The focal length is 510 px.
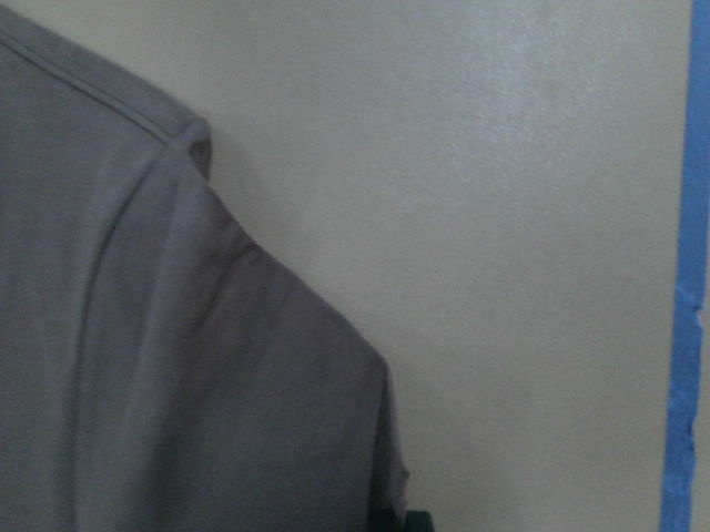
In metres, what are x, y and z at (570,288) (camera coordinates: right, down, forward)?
(0.075, 0.009, 0.180)

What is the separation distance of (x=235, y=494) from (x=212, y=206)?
0.329 feet

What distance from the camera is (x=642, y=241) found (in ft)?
0.59

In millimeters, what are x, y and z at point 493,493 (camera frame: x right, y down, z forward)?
(47, 79, 176)

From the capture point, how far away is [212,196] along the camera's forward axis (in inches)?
7.48

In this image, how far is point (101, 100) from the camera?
196mm

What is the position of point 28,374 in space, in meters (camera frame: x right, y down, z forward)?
(-0.122, 0.041, 0.191)

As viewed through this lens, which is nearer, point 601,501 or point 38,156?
point 601,501

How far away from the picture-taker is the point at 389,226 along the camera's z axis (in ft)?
0.61

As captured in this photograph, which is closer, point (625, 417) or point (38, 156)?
point (625, 417)

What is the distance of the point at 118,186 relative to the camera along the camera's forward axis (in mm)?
193

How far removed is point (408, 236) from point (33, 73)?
0.16m

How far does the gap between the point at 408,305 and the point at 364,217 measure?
3.6cm

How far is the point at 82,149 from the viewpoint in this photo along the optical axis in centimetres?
19.6

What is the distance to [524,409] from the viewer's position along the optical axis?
0.583 feet

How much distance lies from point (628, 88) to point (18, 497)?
26.6 cm

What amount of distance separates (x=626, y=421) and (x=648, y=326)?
0.03 m

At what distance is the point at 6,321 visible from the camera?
193 mm

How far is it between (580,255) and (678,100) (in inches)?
2.62

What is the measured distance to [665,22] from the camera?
0.19 metres
